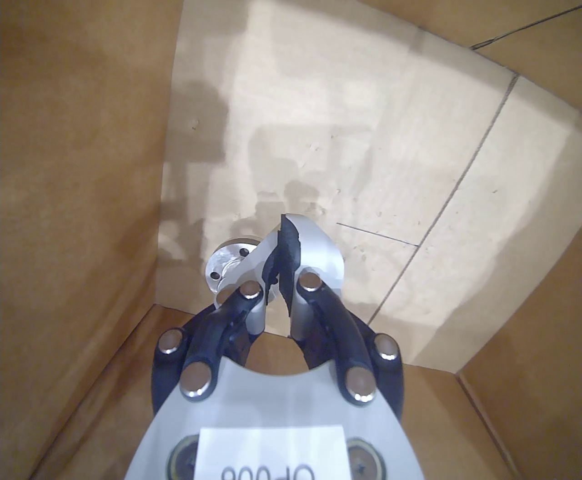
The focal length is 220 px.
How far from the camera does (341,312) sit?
0.249ft

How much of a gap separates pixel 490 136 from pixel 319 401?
0.161 meters

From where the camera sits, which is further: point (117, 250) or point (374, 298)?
point (374, 298)

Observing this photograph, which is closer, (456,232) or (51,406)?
(51,406)

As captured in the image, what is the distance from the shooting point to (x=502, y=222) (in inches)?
5.42

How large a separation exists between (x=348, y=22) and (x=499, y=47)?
0.072m

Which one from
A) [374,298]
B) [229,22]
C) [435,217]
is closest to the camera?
[229,22]

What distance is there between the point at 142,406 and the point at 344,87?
8.02 inches

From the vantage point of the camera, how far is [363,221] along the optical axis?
14.2cm

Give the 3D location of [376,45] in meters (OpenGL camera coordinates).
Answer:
(0.047, 0.093, -0.102)

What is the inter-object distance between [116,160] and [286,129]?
3.30 inches

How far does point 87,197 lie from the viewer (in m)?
0.083

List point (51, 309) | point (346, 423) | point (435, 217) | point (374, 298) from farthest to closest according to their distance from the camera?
point (374, 298)
point (435, 217)
point (51, 309)
point (346, 423)

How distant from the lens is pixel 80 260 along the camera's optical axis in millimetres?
87

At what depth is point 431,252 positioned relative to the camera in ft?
0.489

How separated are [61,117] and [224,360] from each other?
88mm

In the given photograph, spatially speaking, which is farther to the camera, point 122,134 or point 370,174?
point 370,174

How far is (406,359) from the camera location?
0.199 metres

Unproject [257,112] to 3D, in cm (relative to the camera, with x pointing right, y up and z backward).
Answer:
(-1.4, 6.6, -11.9)

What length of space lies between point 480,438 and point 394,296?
0.438 ft

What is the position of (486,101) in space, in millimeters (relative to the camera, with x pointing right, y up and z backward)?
(113, 72, -109)

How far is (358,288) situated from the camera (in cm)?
16.3

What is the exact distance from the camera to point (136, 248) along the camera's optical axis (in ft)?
0.421
